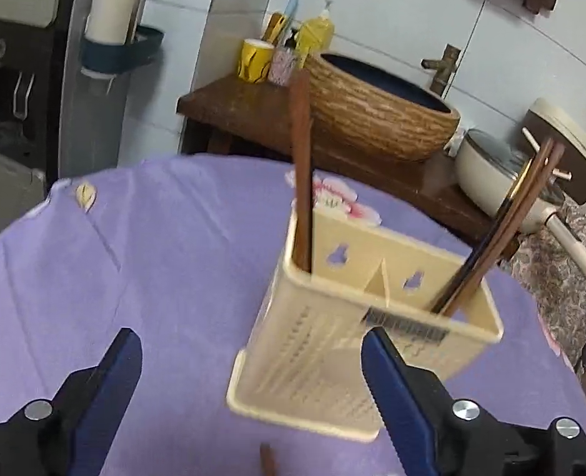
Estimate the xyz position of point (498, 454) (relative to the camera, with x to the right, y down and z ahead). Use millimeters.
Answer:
(42, 43, 60)

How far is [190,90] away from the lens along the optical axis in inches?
31.23

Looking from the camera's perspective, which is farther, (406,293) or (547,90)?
(547,90)

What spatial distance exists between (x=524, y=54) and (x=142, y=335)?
1202mm

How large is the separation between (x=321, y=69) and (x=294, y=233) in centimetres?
62.2

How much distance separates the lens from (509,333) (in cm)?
45.5

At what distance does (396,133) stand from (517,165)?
0.963 ft

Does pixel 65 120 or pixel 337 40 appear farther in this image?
pixel 337 40

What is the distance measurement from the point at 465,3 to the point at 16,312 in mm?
1208

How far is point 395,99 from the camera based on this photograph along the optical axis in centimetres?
68.5

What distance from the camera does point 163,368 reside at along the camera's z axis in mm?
280

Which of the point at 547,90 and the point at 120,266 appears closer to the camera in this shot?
the point at 120,266

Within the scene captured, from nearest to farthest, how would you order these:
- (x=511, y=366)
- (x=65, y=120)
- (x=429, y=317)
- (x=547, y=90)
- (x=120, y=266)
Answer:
1. (x=429, y=317)
2. (x=120, y=266)
3. (x=511, y=366)
4. (x=65, y=120)
5. (x=547, y=90)

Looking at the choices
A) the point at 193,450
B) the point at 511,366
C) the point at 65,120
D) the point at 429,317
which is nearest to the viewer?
the point at 429,317

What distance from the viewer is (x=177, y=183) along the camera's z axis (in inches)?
18.24

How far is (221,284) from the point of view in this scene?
14.59 inches

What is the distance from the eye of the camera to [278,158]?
2.567 ft

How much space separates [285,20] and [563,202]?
86.6 cm

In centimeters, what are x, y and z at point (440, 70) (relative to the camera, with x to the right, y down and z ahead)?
(41.2, -44.8, 92.0)

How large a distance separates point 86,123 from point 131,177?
1.280 feet

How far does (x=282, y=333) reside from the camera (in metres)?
0.210

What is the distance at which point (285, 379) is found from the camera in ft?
0.796

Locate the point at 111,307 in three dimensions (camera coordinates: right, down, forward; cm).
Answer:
(-15.6, 6.1, 30.2)
